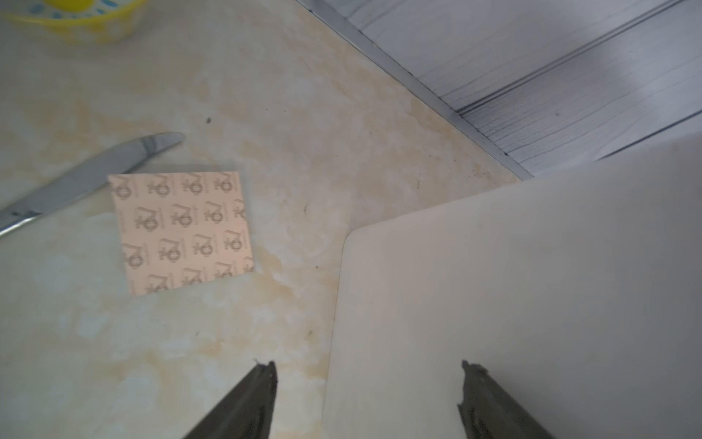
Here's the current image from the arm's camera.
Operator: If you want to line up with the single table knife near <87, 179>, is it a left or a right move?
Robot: Left
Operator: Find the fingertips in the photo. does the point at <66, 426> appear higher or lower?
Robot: Lower
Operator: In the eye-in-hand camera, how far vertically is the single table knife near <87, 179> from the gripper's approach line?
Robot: Up: 0.04 m
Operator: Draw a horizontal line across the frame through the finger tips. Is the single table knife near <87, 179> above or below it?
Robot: Above
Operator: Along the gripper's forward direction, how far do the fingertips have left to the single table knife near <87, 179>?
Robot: 0.10 m
